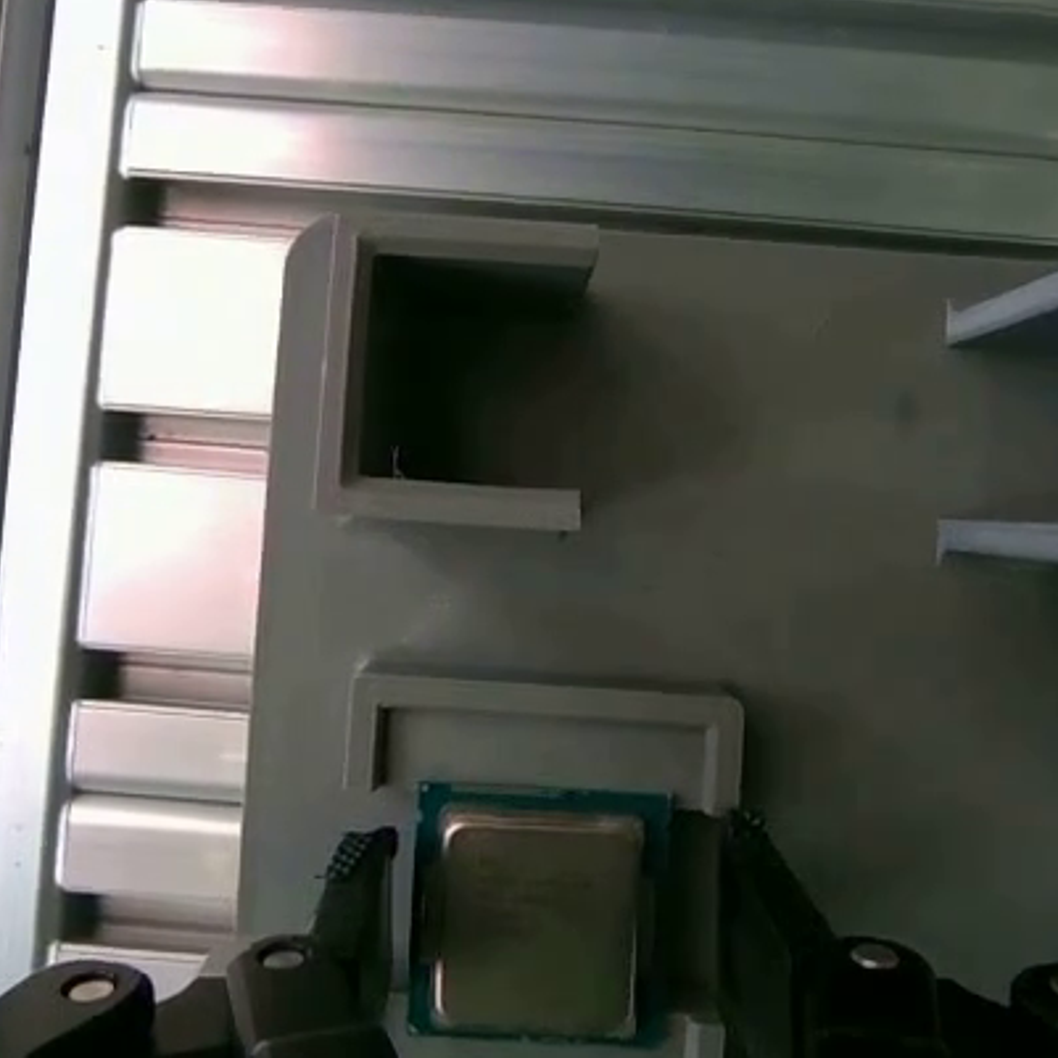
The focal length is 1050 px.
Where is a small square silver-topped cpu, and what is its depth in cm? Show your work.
Pixel: (536, 887)
Endpoints: (435, 920), (638, 926)
Apparent size = √((638 - 435)² + (926 - 920)²) = 203 px
Actual size ≈ 3.0 cm
Distance = focal length × actual size / apparent size = 1050 × 3.0 / 203 = 15.5 cm
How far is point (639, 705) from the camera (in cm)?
15.5
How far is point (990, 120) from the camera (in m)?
0.177
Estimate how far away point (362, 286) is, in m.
0.132
